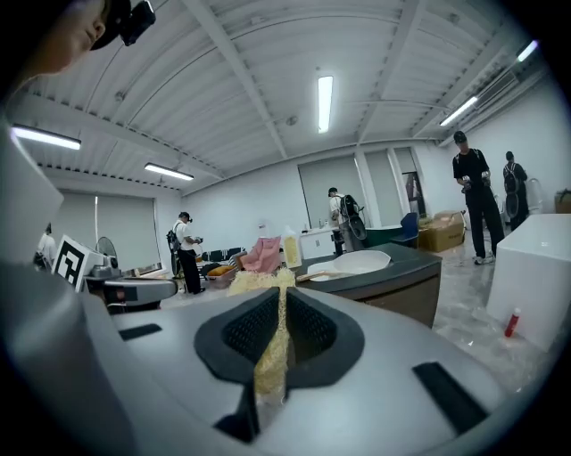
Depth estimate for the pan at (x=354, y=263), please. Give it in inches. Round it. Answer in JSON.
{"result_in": 30}
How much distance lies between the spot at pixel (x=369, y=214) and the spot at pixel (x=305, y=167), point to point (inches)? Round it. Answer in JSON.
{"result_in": 83}
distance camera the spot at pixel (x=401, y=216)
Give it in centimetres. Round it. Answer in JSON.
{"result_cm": 298}
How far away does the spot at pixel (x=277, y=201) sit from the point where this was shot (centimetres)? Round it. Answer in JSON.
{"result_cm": 357}
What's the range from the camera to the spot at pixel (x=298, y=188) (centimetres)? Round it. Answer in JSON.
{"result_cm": 350}
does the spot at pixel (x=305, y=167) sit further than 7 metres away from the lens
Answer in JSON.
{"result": false}
